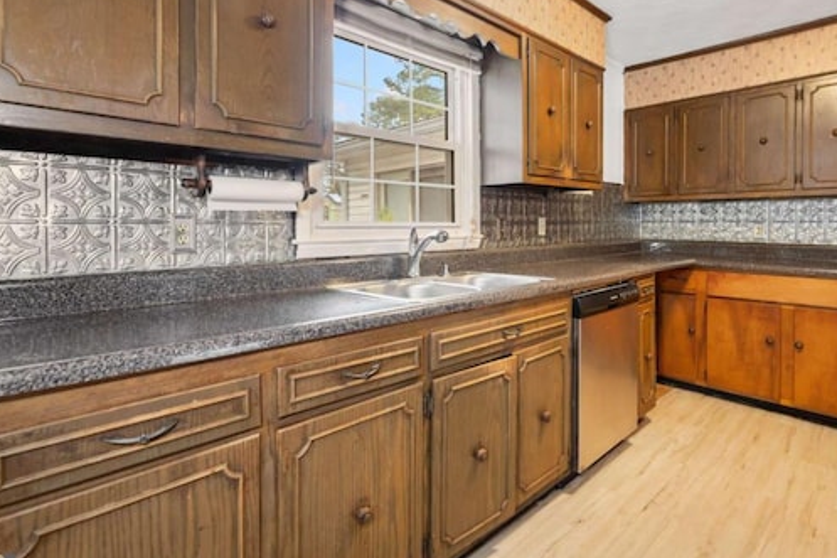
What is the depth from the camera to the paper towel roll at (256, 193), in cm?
150.1
